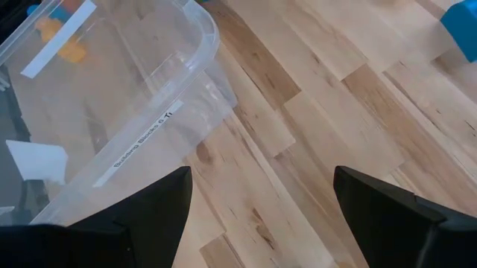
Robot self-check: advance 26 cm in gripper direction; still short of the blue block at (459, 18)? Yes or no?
No

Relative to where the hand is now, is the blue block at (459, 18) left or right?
For the blue block at (459, 18), it's right.

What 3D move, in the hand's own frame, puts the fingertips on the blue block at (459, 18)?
Shift 22.8 cm to the right, 8.2 cm up and 19.8 cm forward.

